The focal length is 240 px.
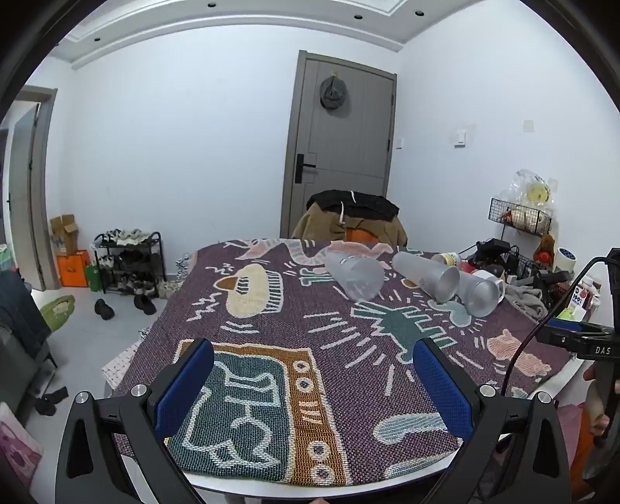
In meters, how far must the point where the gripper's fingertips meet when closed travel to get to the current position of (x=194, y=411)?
0.178

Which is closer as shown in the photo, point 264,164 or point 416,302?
point 416,302

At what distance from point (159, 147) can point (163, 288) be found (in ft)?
3.788

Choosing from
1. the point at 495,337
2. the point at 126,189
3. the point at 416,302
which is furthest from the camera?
the point at 126,189

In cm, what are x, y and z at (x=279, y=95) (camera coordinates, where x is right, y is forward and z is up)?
(-25.6, 150.3, 136.8)

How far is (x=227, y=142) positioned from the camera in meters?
1.579

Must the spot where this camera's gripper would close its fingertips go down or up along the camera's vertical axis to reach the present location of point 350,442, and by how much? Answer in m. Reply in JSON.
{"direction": "down", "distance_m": 0.130}

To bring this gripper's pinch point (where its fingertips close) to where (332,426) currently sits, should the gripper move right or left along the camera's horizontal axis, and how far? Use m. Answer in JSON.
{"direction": "right", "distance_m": 0.020}

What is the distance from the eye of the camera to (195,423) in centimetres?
18.1

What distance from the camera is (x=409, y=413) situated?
0.218 metres

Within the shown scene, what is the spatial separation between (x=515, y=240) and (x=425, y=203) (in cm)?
77.7

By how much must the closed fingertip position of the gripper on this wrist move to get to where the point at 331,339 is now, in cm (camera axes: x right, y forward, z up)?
(2.9, 21.2, -6.8)

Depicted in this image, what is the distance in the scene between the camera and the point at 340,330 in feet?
1.202

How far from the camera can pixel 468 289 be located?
436mm

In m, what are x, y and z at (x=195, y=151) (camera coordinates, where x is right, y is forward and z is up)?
(-0.912, 1.540, 0.926)

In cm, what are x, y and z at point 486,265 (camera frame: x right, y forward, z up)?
(60.3, 66.9, 1.5)

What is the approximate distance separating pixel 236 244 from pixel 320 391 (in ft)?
1.669

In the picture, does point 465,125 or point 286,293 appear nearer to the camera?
point 286,293

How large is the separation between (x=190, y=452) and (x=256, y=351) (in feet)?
0.544

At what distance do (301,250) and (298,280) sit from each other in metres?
0.158

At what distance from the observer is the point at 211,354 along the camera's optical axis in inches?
3.96

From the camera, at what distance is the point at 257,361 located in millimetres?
280

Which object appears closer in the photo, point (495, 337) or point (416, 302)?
point (495, 337)

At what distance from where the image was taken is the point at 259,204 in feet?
5.985

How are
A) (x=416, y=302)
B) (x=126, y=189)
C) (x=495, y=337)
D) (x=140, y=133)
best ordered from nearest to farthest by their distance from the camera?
(x=495, y=337) < (x=416, y=302) < (x=140, y=133) < (x=126, y=189)

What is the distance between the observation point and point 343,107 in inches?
63.92

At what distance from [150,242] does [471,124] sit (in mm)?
2314
